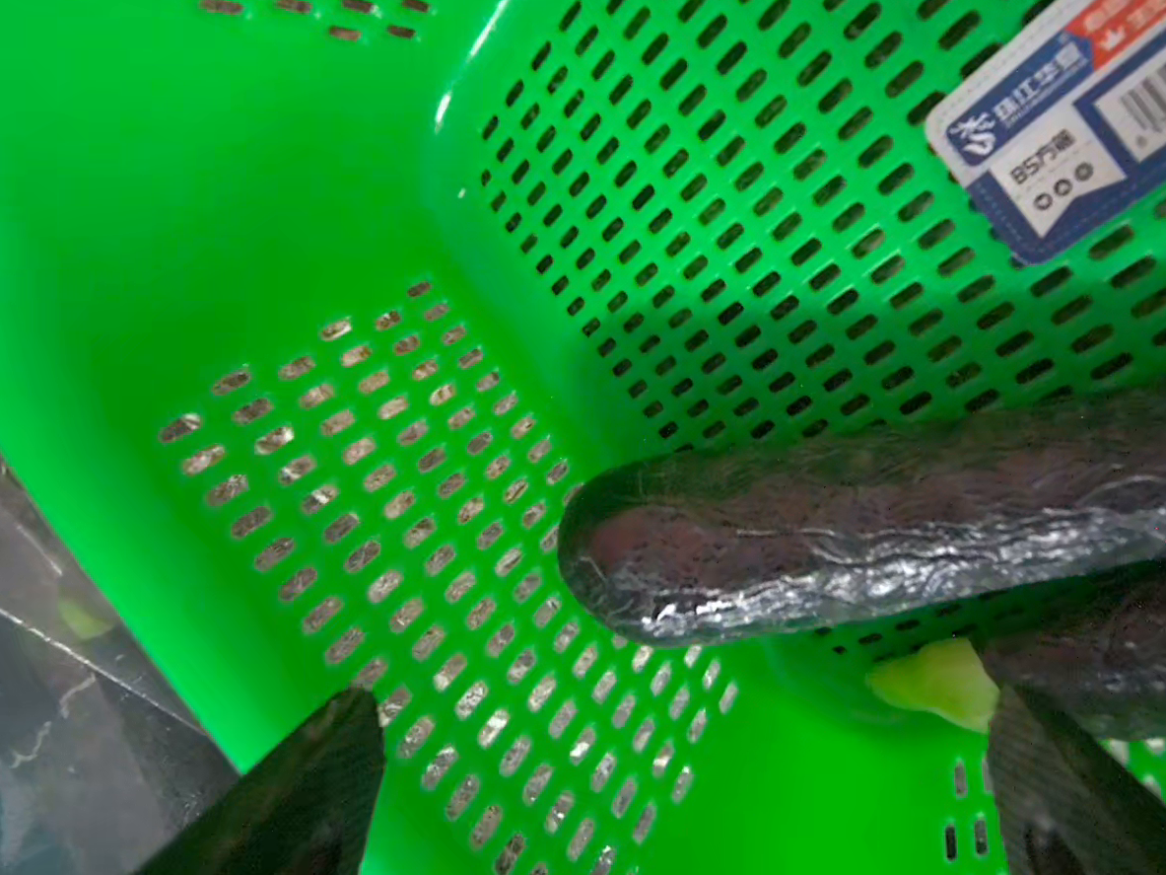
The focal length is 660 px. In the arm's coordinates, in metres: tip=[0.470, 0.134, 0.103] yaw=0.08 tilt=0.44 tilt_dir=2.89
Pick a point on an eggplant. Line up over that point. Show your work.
Eggplant: at (950, 523)
Going straight down, the gripper lands at: (765, 558)
Error right in the image: about 0.032 m
Error up in the image: about 0.011 m
Image right, in the arm's axes = (cos(yaw), sin(yaw)) = (cos(0.08), sin(0.08)) = (0.997, 0.080)
Image up, in the arm's axes = (-sin(yaw), cos(yaw)) = (-0.080, 0.997)
Move = error right * image right + error up * image up = 0.032 * (0.997, 0.080) + 0.011 * (-0.080, 0.997) = (0.031, 0.014) m
Target = tip + move = (0.470, 0.134) + (0.031, 0.014) = (0.501, 0.148) m
Length of the move = sqrt(0.031^2 + 0.014^2) = 0.034 m
Lined up already (within 0.02 m)? 0.034 >= 0.02, so no
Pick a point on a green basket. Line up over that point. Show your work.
Green basket: at (152, 143)
Going straight down, the gripper lands at: (765, 558)
Error right in the image: about -0.110 m
Error up in the image: about 0.071 m
Image right, in the arm's axes = (cos(yaw), sin(yaw)) = (cos(0.08), sin(0.08)) = (0.997, 0.080)
Image up, in the arm's axes = (-sin(yaw), cos(yaw)) = (-0.080, 0.997)
Move = error right * image right + error up * image up = -0.110 * (0.997, 0.080) + 0.071 * (-0.080, 0.997) = (-0.115, 0.062) m
Target = tip + move = (0.470, 0.134) + (-0.115, 0.062) = (0.355, 0.196) m
Length of the move = sqrt((-0.115)^2 + 0.062^2) = 0.131 m
Lined up already (within 0.02 m)? 0.131 >= 0.02, so no
